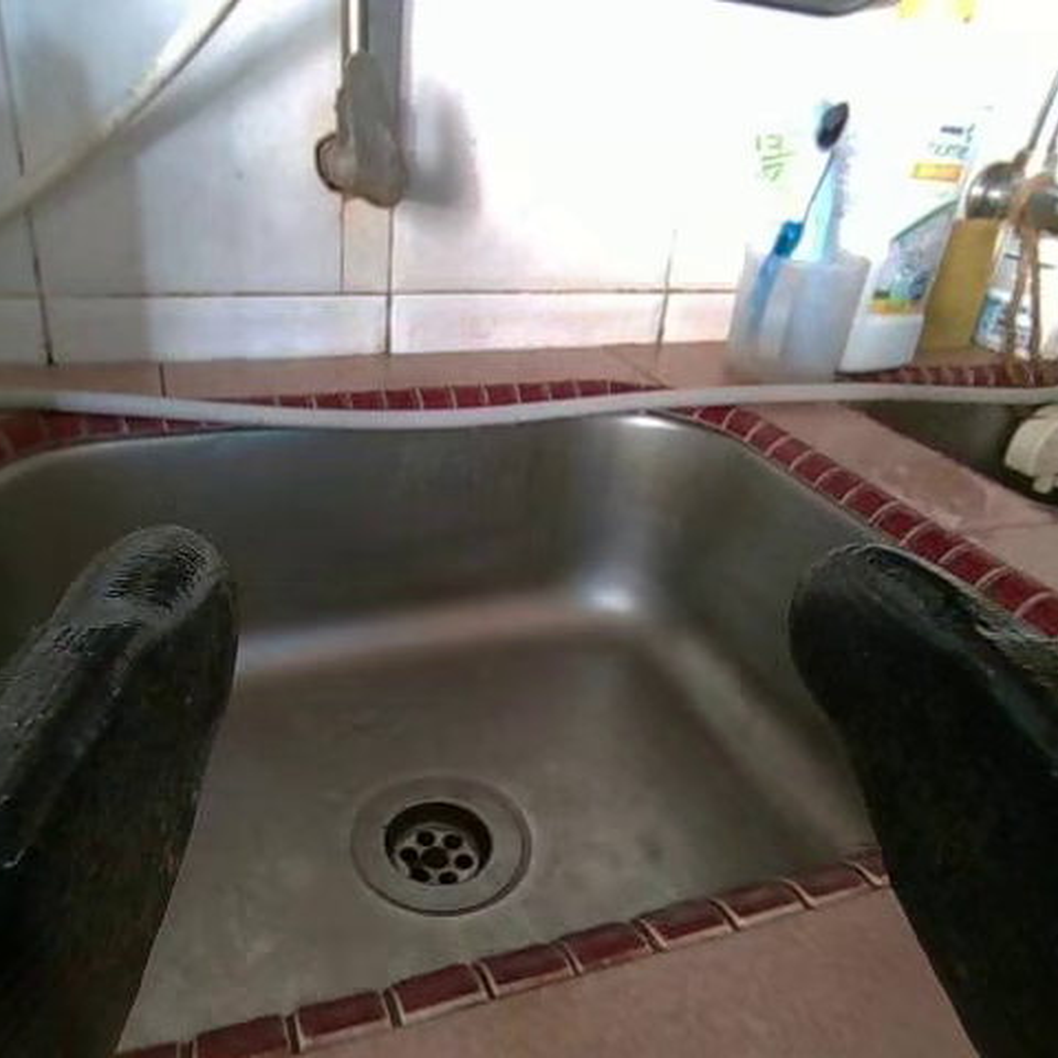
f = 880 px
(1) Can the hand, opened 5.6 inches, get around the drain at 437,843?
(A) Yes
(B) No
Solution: A
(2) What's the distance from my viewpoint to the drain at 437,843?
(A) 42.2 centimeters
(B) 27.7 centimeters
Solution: A
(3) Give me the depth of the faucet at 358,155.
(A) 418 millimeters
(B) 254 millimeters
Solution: A
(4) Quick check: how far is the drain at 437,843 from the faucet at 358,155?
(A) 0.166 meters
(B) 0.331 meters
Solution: B
